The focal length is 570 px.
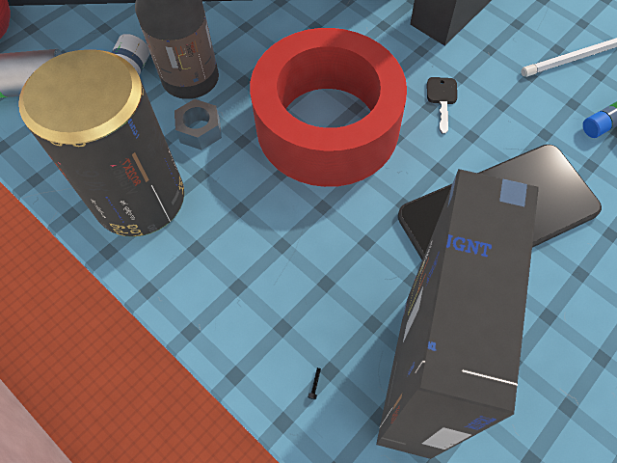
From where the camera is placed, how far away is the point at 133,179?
0.36 metres

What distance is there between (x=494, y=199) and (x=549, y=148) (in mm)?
241

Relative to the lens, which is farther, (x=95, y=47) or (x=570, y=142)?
(x=95, y=47)

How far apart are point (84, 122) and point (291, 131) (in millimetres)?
138

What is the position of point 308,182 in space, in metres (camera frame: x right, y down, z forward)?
(0.000, -0.037, 0.437)

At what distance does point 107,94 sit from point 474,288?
0.23m

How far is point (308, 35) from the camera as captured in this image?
0.44 meters

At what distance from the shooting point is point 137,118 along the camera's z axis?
1.082ft

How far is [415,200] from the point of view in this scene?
16.63 inches

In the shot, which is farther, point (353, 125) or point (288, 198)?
point (288, 198)

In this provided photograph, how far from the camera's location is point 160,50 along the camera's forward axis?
43.1 centimetres

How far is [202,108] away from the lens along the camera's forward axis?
0.45 m

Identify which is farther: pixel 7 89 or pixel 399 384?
pixel 7 89

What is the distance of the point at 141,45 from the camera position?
0.47 m

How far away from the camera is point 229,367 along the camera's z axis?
37.8cm

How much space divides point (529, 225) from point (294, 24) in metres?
0.35

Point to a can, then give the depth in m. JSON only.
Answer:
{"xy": [104, 139], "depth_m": 0.320}

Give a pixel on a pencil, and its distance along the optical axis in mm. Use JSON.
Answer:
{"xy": [573, 56], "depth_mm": 482}

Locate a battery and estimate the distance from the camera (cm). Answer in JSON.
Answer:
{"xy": [6, 71], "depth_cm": 45.3}

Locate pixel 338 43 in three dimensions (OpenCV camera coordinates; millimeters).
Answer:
(23, -143, 438)
